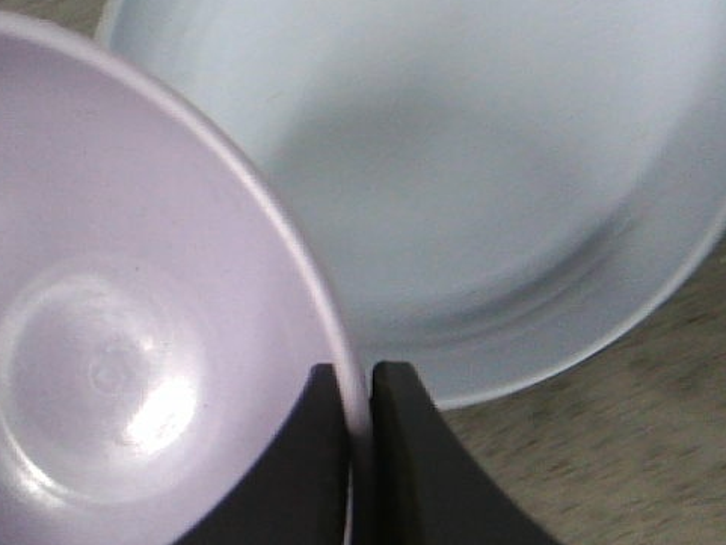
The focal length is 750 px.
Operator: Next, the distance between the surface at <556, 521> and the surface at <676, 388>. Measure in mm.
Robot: Between the surface at <556, 521> and the surface at <676, 388>, the distance is 56 millimeters.
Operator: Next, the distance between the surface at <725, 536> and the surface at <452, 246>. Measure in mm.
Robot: Between the surface at <725, 536> and the surface at <452, 246>, the distance is 118 millimeters.
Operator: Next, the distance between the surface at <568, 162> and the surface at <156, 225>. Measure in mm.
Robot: Between the surface at <568, 162> and the surface at <156, 225>, the distance is 152 millimeters.
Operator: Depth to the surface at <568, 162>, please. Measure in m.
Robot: The distance between the lens and the surface at <568, 162> is 0.246 meters.
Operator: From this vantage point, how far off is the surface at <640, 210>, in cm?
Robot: In camera coordinates, the surface at <640, 210> has a depth of 23.6 centimeters.
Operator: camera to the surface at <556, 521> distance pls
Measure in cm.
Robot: From where the picture was taken, the surface at <556, 521> is about 23.5 centimeters away.
